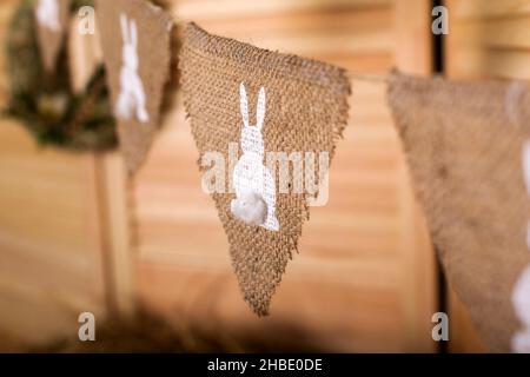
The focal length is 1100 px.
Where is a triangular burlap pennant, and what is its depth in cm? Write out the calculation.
Position in the image: (282, 127)
Opposite edges: (249, 45), (267, 311)
Size in pixels = √((267 − 249)² + (311 − 45)²) = 267 px
Actual size ≈ 17.0 cm
Depth = focal length × actual size / size in pixels = 1100 × 17.0 / 267 = 70.0 cm
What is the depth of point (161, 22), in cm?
76.8
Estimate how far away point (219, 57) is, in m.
0.71
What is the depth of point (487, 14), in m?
0.89
